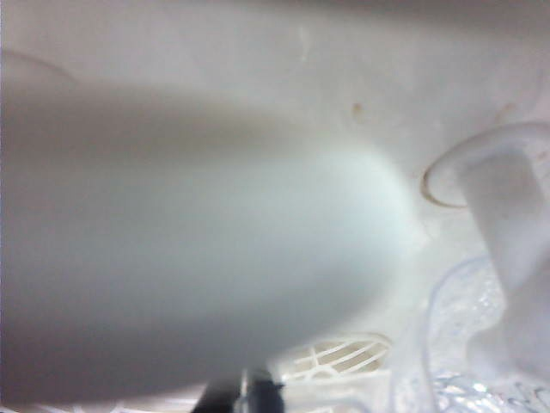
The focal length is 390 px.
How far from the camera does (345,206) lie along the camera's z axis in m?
0.12

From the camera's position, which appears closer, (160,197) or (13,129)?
(13,129)

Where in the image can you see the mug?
[459, 344]

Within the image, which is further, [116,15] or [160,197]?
[160,197]

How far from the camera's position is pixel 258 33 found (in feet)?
0.22

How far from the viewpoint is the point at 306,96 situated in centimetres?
8.0

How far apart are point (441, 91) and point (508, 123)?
1.9 centimetres

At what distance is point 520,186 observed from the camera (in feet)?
0.29

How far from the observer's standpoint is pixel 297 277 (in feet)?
0.53

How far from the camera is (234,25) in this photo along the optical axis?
0.218 feet

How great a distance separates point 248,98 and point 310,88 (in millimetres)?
13

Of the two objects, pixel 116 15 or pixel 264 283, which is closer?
pixel 116 15

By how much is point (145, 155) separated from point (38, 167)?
0.02 m

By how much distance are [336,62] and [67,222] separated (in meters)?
0.09

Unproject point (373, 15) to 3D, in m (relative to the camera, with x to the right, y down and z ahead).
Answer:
(0.015, -0.031, 0.064)

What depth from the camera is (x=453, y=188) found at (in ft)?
0.34

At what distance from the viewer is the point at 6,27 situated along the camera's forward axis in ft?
0.21

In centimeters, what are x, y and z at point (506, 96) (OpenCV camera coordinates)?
(4.4, -2.2, 7.7)
